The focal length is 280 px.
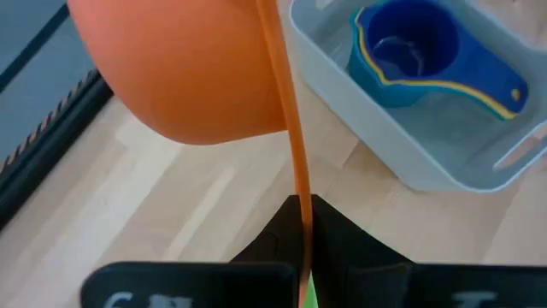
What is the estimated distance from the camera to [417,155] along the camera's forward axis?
0.185 meters

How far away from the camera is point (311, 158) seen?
262 mm

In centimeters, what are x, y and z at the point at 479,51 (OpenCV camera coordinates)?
(15.7, -8.1, 21.1)

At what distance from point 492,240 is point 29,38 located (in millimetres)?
1912

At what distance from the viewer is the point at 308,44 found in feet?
0.678

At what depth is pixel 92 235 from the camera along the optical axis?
259mm

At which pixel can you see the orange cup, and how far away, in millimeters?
(197, 68), 83 millimeters

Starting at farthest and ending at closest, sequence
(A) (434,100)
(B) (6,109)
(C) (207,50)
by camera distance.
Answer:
(B) (6,109), (A) (434,100), (C) (207,50)

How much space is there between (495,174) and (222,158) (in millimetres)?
216

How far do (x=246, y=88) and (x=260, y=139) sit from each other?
0.602 ft

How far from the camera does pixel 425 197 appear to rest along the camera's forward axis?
24.7 centimetres

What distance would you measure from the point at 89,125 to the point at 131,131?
47 mm

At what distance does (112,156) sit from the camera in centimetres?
27.6

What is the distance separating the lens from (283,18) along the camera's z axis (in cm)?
29.7

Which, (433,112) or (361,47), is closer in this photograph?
(361,47)

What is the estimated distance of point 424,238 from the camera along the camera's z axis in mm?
239

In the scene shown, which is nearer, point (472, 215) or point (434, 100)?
point (472, 215)

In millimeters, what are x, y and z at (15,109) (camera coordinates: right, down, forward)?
(-1205, -217, 1269)
